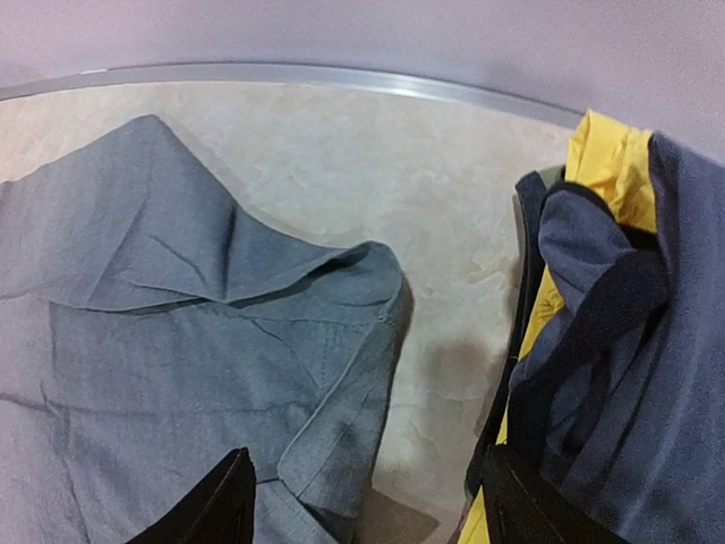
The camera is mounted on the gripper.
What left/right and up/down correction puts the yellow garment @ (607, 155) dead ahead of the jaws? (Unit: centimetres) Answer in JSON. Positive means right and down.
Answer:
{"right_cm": 9.8, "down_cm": -7.5}
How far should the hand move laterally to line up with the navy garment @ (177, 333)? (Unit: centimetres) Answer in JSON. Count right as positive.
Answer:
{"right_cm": -12.2}
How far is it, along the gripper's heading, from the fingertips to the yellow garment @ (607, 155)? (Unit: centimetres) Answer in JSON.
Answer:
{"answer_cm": 7.5}
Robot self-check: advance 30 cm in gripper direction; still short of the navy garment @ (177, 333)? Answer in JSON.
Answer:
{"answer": false}
